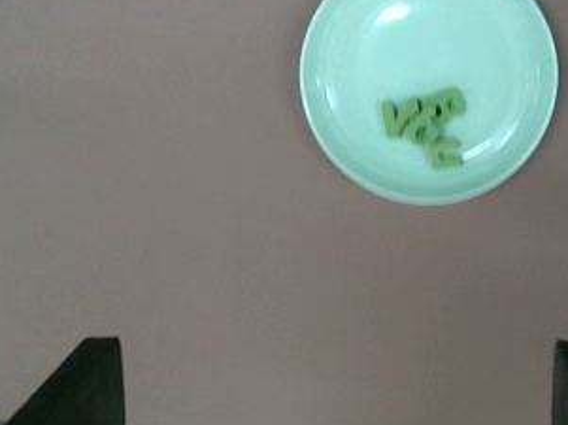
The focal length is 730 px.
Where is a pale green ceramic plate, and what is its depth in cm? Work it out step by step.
Pixel: (421, 21)
Edge pixels: (300, 74), (557, 74)
Size in the image = 557 - 300 = 257 px
Actual size ~ 19.9 cm
Depth = focal length * actual size / size in the image = 730 * 19.9 / 257 = 56.5 cm
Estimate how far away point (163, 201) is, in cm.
63.1
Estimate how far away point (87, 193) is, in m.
0.636
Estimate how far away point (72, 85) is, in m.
0.621
